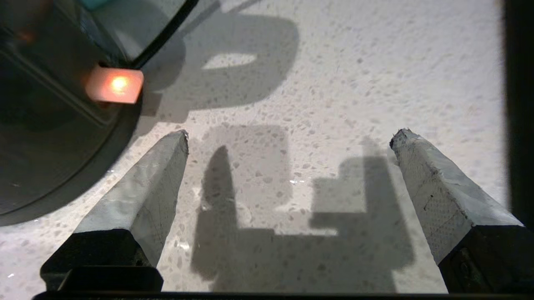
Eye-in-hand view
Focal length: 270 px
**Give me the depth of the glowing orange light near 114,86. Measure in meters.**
0.132 m

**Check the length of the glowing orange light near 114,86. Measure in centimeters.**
2.6 cm

